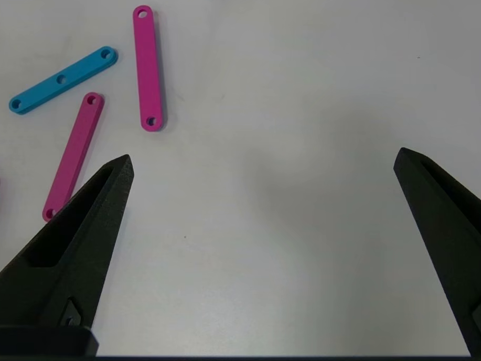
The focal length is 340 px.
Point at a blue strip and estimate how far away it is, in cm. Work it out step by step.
Pixel: (101, 58)
Edges: (11, 110), (116, 51)
Size in pixels = sqrt((116 - 11)^2 + (110 - 51)^2) = 120 px
True size: about 11.9 cm
Distance = focal length * true size / size in pixels = 340 * 11.9 / 120 = 33.7 cm
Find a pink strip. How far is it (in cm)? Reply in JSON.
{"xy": [143, 13], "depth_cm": 34.0}
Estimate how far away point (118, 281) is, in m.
0.296
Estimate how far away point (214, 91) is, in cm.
32.2
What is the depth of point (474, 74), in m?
0.300
